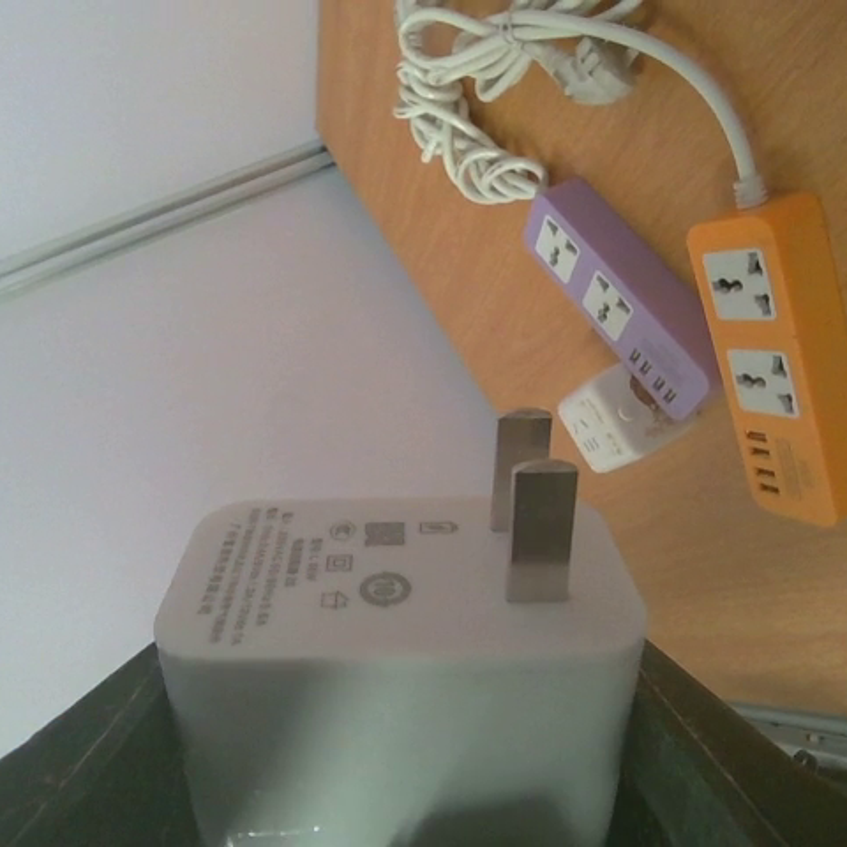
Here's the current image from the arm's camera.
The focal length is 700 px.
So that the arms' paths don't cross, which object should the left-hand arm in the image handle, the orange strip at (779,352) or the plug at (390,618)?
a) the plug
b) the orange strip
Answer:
a) the plug
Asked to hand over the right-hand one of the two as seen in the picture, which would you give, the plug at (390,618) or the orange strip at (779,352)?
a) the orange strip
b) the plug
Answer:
a) the orange strip
